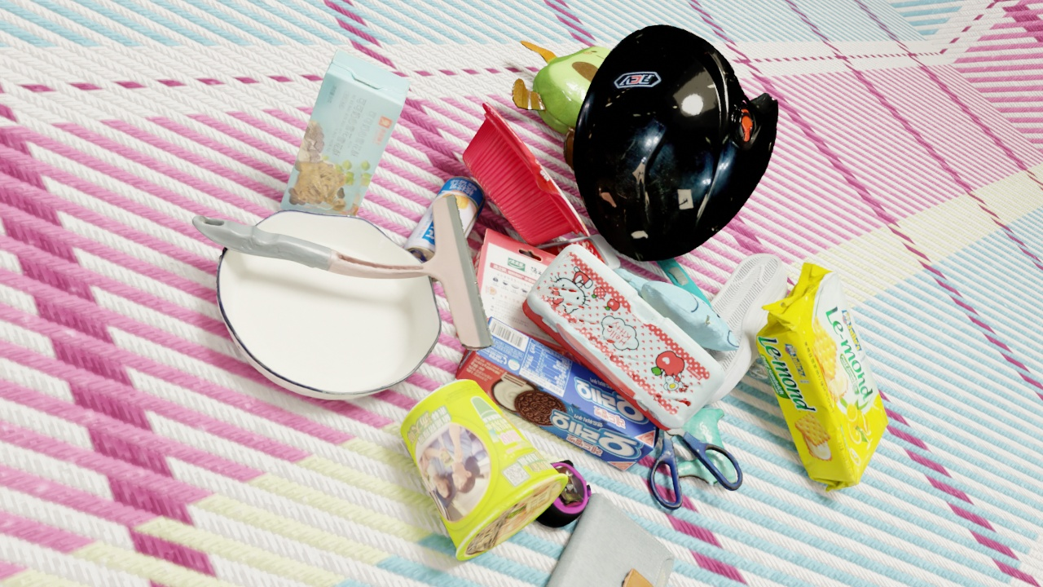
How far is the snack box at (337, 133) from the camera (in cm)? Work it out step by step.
Endpoints: (373, 63), (321, 213)
True size ≈ 15.6 cm
Size in the image = √((373 − 321)² + (213 − 63)²) = 159 px
Focal length ≈ 750 px
Depth = focal length × true size / size in the image = 750 × 15.6 / 159 = 73.6 cm
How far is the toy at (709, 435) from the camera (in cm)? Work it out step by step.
Endpoints: (710, 405), (710, 485)
True size ≈ 8.8 cm
Size in the image = 485 − 405 = 80 px
Depth = focal length × true size / size in the image = 750 × 8.8 / 80 = 82.5 cm
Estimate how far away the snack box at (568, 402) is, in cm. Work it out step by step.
Endpoints: (466, 352), (649, 453)
True size ≈ 21.1 cm
Size in the image = √((649 − 466)² + (453 − 352)²) = 209 px
Depth = focal length × true size / size in the image = 750 × 21.1 / 209 = 75.7 cm
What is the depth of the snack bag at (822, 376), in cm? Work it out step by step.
Endpoints: (791, 290), (859, 481)
True size ≈ 24.4 cm
Size in the image = √((859 − 791)² + (481 − 290)²) = 203 px
Depth = focal length × true size / size in the image = 750 × 24.4 / 203 = 90.1 cm
